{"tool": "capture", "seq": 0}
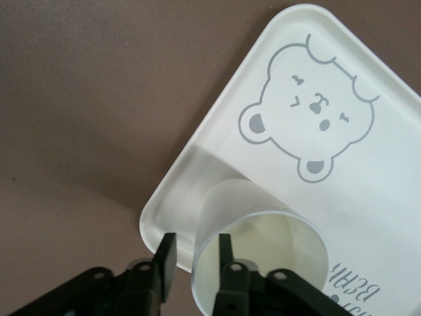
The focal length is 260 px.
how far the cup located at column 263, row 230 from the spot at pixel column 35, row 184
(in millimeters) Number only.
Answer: 183
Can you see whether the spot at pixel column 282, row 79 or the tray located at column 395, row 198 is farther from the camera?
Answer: tray located at column 395, row 198
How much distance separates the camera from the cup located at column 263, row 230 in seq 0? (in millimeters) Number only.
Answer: 210
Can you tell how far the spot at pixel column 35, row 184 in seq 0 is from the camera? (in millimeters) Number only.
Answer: 194
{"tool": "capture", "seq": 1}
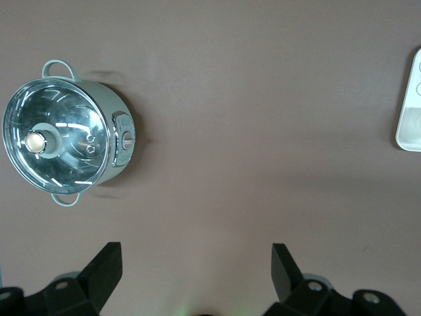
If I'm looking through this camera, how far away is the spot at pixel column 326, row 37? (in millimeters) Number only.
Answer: 537
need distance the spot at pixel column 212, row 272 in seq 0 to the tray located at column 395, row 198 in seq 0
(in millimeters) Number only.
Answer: 184
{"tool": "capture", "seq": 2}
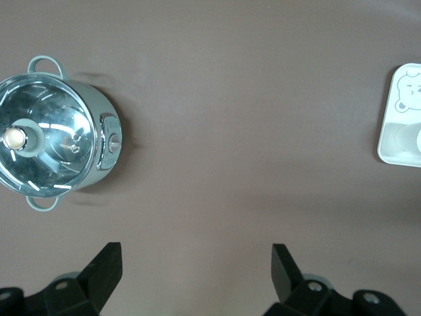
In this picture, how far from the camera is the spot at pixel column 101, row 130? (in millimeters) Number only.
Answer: 497
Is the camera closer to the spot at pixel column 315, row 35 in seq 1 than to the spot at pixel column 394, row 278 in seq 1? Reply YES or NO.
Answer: YES
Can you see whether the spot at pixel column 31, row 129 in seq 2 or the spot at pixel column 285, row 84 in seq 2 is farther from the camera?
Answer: spot at pixel column 285, row 84 in seq 2
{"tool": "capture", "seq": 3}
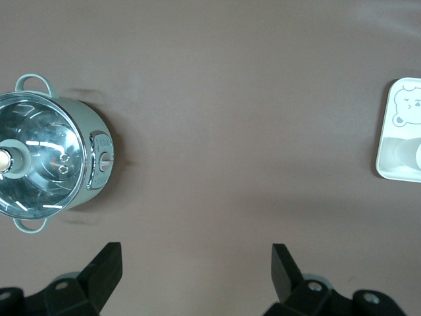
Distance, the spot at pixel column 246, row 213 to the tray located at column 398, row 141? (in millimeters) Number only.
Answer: 374
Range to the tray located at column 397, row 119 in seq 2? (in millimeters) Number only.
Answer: 570
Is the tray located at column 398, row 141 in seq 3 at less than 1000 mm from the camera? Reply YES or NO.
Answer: YES
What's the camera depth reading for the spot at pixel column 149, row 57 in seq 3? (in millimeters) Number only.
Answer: 575
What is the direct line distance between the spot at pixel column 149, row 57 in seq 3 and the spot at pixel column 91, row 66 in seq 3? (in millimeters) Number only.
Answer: 137
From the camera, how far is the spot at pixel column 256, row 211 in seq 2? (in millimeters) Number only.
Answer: 622
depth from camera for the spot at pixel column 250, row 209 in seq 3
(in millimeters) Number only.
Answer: 599
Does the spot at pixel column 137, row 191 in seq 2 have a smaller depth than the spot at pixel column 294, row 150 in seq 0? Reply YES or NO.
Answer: NO
